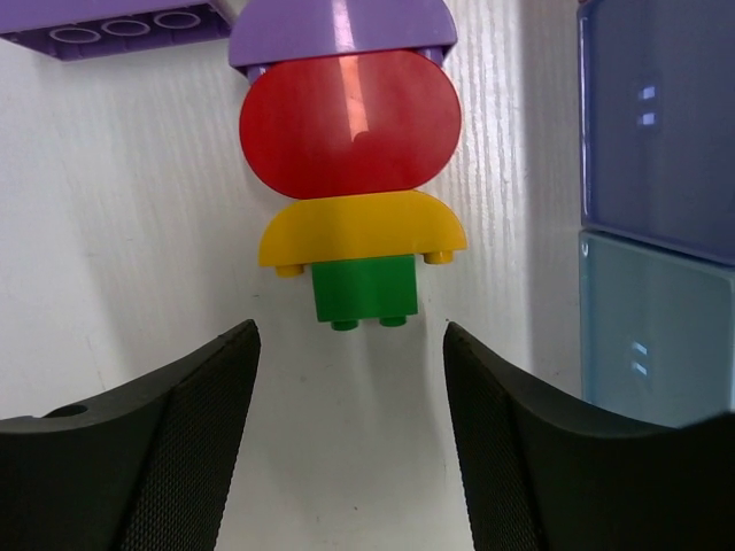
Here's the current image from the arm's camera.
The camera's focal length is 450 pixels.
If tape were laid horizontally from the left edge of the picture, which would it reach only using more tape, the green brick at (x=371, y=287) or the purple brick at (x=64, y=29)?
A) the purple brick
B) the green brick
-> B
Which side of the image centre is crowded by the purple brick at (x=64, y=29), right or left?
A) left
B) right
-> A
